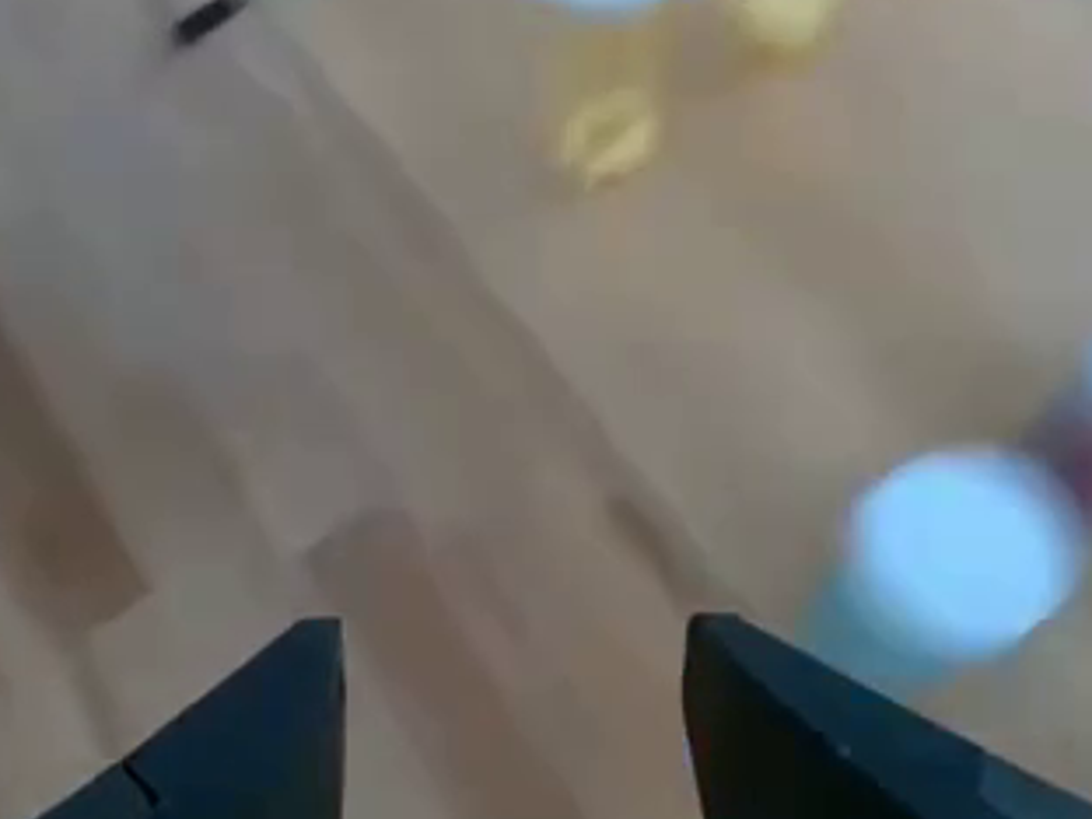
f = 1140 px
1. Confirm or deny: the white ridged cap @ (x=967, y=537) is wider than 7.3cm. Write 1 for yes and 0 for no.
0
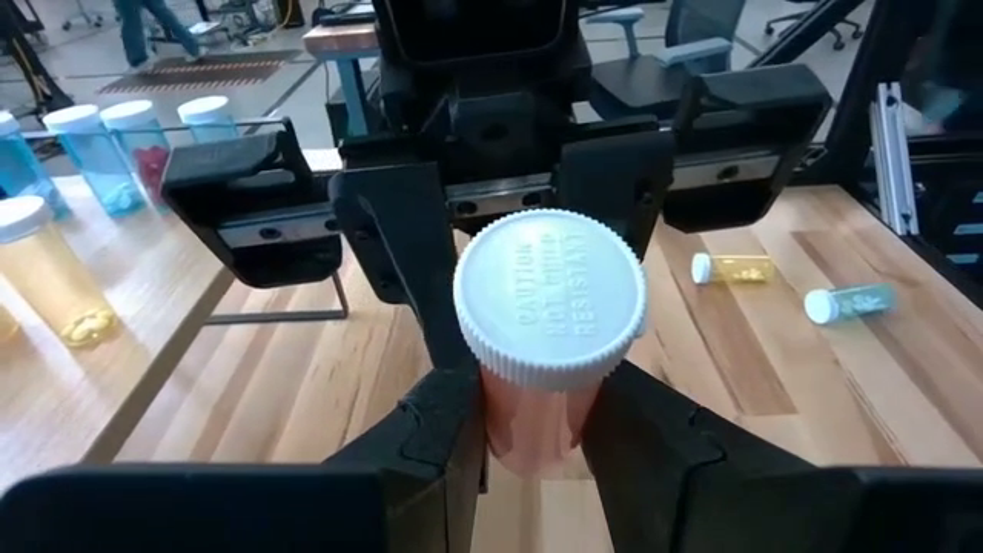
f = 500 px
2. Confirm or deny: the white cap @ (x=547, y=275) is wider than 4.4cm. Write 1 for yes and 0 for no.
0
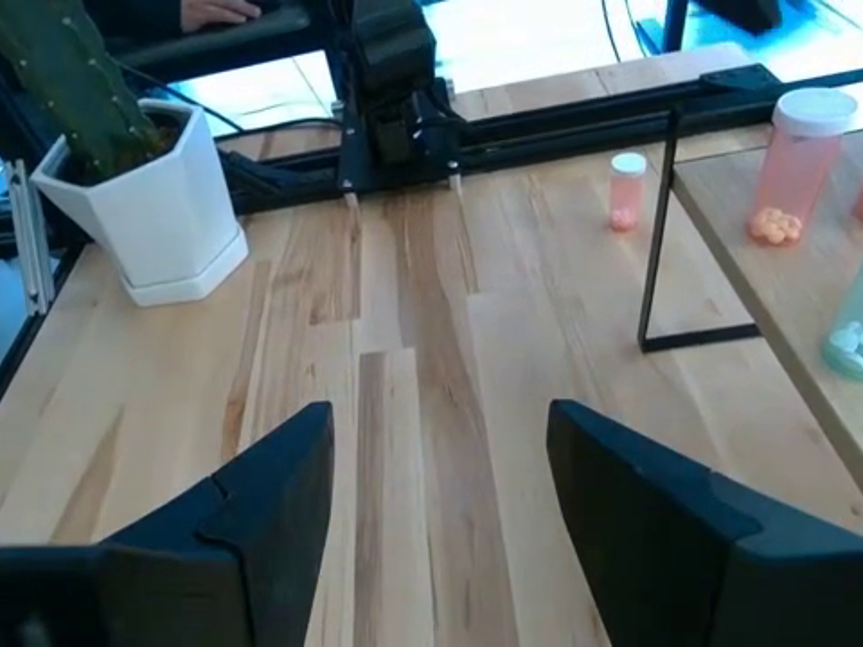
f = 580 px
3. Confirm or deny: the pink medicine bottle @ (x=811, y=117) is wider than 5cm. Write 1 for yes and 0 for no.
0
